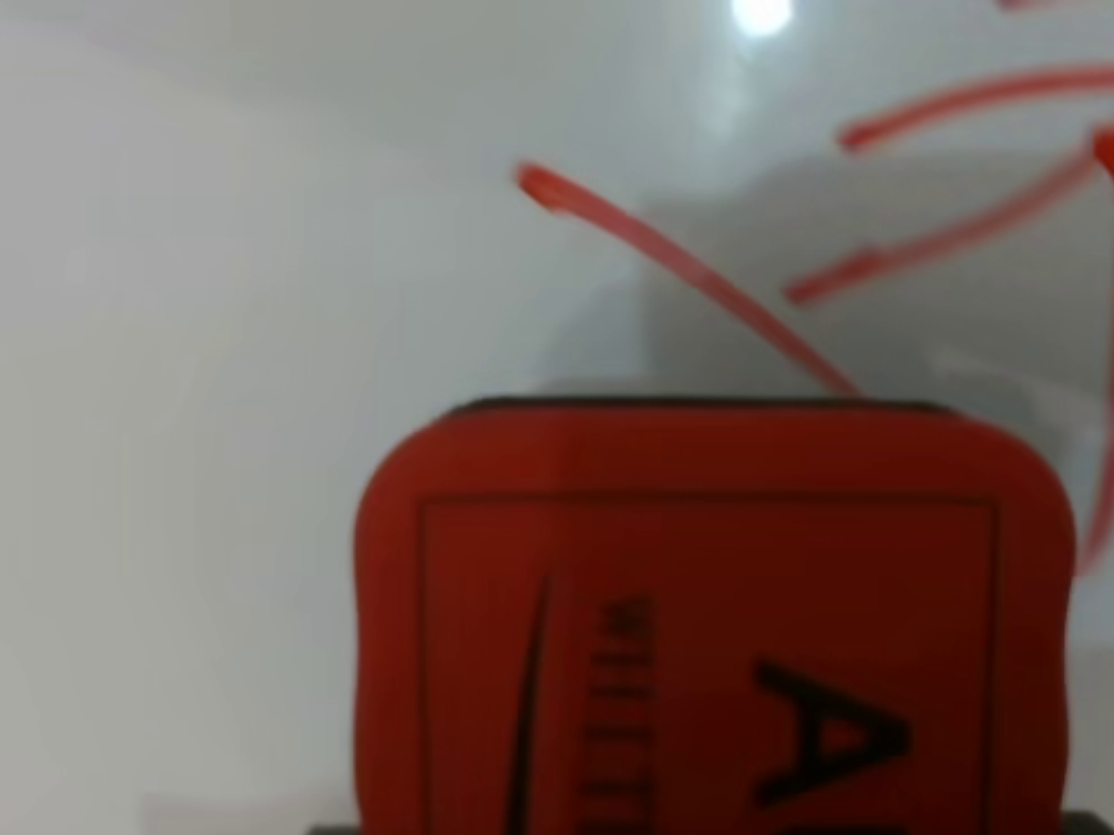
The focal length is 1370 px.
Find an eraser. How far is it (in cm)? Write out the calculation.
Pixel: (707, 741)
Edges: (356, 740), (1065, 740)
Apparent span = 1065 - 356 = 709 px
Physical span ~ 6.1 cm
Distance from the camera = focal length * physical span / apparent span = 1370 * 6.1 / 709 = 11.8 cm
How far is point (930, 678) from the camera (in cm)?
11.7
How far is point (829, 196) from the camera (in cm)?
16.5
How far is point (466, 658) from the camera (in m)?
0.118
